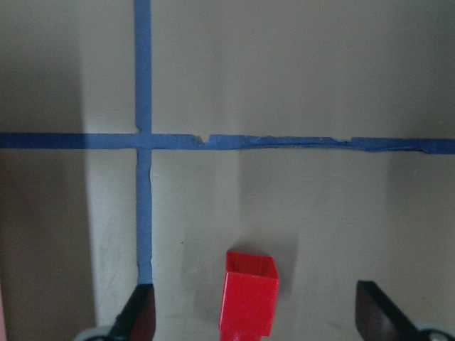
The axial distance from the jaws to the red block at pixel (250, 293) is 0.03 meters.
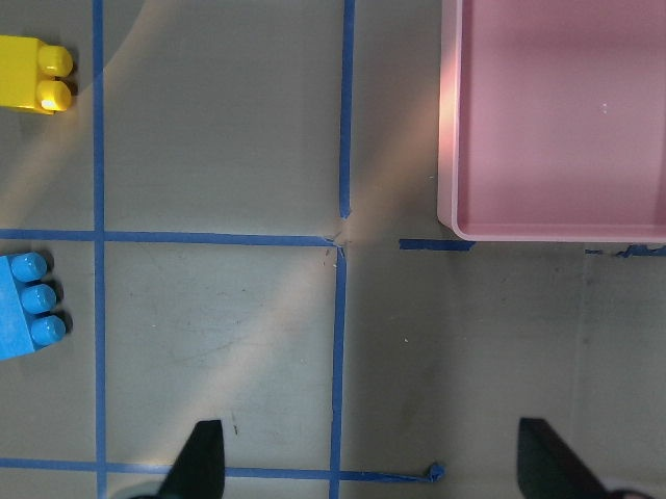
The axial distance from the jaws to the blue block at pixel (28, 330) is 0.29 meters.
